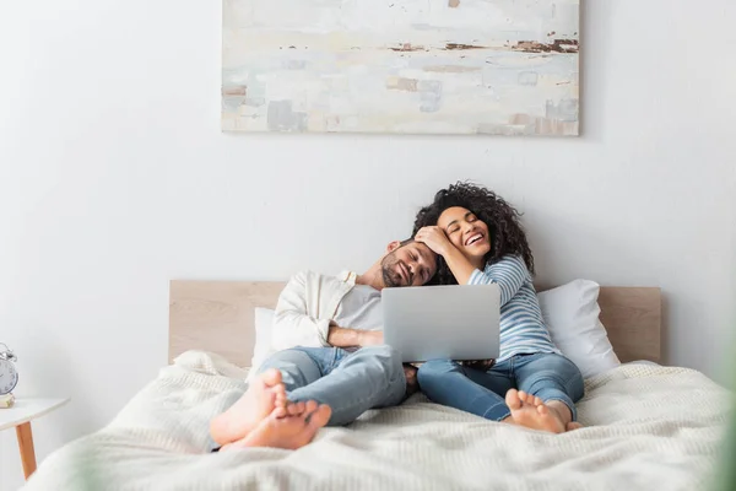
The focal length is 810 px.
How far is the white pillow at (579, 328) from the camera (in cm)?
226.6
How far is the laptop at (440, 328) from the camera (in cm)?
177.6
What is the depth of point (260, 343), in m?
2.311
